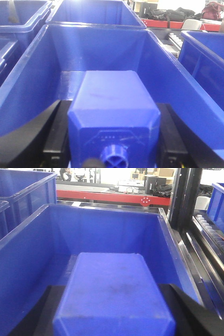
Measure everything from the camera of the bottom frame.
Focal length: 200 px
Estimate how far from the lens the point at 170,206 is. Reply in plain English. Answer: The depth is 0.888m.
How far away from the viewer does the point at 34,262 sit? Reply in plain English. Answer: Roughly 0.508m from the viewpoint.
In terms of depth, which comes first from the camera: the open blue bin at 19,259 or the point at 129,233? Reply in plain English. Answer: The open blue bin at 19,259 is in front.
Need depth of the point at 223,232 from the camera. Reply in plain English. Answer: The depth is 0.865m.
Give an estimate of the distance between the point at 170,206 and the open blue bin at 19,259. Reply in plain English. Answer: roughly 0.687m
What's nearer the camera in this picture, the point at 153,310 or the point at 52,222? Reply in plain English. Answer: It looks like the point at 153,310 is nearer.
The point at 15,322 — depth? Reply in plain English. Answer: About 0.427m.
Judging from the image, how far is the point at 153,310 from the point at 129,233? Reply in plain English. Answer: About 0.553m, straight-line.
